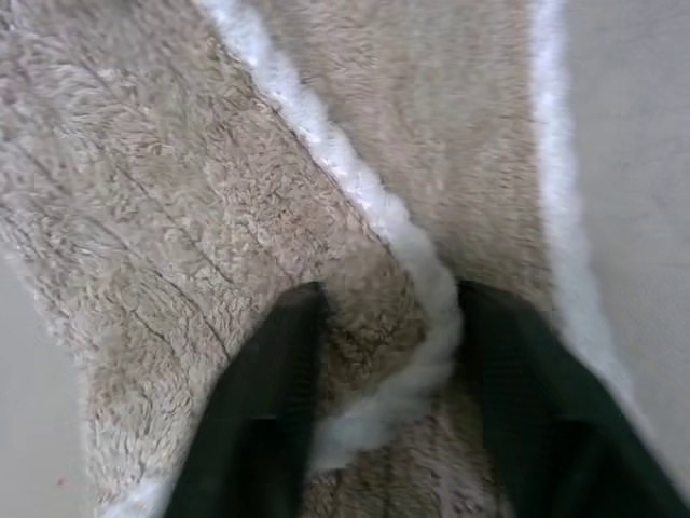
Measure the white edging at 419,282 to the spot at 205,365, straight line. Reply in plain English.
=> The distance is about 5.1 cm.
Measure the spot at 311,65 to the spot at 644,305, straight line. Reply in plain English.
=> The distance is about 9.1 cm.
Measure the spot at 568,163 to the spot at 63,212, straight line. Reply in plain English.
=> The distance is about 12.0 cm.
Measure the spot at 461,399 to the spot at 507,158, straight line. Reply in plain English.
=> The distance is about 5.7 cm.
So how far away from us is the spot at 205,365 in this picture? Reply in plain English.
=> 9.2 cm.
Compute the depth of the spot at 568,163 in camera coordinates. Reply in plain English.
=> Its depth is about 10.3 cm.
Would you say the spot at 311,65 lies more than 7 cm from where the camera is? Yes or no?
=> yes
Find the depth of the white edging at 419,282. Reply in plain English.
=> I'd say 9.6 cm.
